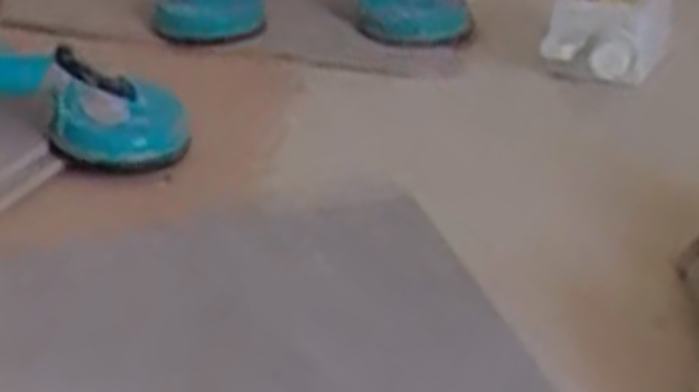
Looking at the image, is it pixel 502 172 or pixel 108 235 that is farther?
pixel 502 172

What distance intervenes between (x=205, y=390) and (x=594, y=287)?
34.6cm

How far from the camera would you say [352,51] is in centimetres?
139.2

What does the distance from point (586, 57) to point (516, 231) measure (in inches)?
6.39

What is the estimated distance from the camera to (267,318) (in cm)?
90.1

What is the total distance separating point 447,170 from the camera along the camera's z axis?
1.295 metres

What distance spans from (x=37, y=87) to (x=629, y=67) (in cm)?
49.5

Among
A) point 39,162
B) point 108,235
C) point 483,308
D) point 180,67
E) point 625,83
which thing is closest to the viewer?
point 483,308

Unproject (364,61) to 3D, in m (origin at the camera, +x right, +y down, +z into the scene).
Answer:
(0.015, -0.132, 1.379)

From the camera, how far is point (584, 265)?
112.2 centimetres

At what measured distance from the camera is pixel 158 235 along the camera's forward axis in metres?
0.955

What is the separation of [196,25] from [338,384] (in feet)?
2.109

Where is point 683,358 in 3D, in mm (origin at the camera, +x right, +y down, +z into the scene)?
(223, 109, 957)

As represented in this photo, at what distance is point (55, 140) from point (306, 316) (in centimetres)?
32.1

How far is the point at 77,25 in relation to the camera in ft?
4.953

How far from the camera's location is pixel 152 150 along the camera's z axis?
1.119 m

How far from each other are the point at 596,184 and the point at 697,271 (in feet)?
0.672

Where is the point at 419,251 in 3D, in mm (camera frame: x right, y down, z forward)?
(47, 38, 956)

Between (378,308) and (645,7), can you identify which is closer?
(378,308)

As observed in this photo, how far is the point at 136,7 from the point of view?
4.730 feet

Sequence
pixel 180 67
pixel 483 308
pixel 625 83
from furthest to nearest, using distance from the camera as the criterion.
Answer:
pixel 180 67
pixel 625 83
pixel 483 308

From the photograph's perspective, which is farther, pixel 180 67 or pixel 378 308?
pixel 180 67

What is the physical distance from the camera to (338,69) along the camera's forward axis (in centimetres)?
136.9
